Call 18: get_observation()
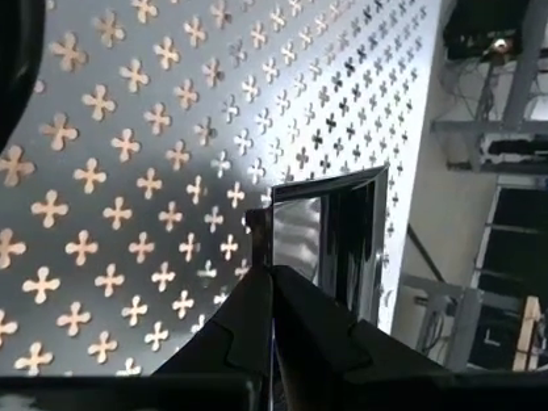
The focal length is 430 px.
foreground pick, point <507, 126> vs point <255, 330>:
point <255, 330>
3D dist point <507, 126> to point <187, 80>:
316.7 cm
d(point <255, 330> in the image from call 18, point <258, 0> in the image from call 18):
10.0 cm
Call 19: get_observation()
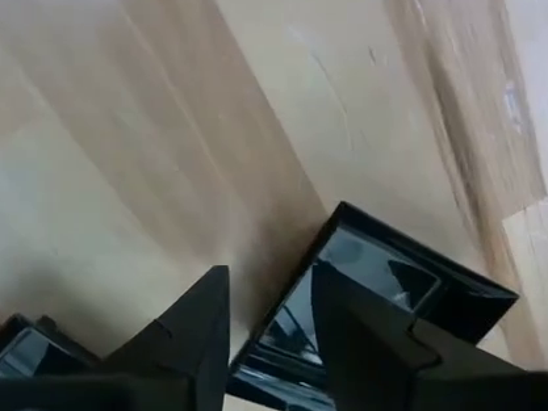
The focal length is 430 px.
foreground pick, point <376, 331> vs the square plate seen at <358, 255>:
point <376, 331>
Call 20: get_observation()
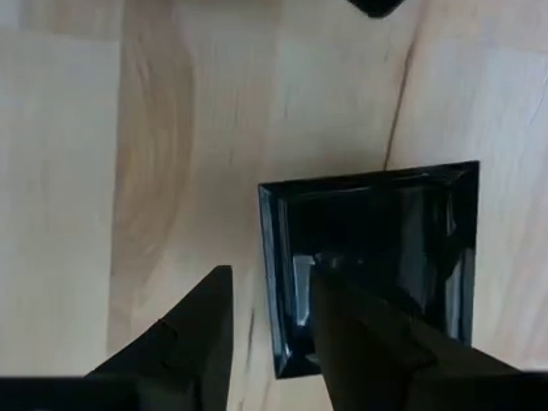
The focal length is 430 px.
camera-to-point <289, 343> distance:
14.4 cm
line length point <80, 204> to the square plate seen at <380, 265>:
9.7 cm
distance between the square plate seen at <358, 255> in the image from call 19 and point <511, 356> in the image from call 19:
7.9 cm
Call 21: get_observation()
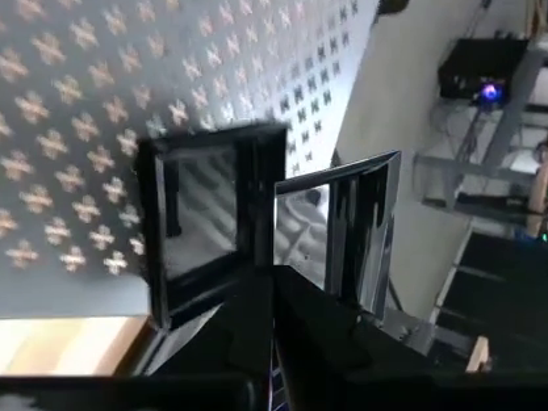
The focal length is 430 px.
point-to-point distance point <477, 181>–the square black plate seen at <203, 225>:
321.0 cm
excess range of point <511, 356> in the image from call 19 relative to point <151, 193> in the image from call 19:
4.7 cm
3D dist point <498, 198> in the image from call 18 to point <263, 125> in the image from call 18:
452.1 cm
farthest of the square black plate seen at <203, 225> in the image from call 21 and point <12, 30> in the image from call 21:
the square black plate seen at <203, 225> in the image from call 21
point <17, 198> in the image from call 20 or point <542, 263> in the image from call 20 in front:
point <17, 198> in the image from call 20
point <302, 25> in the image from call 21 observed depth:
19.4 cm
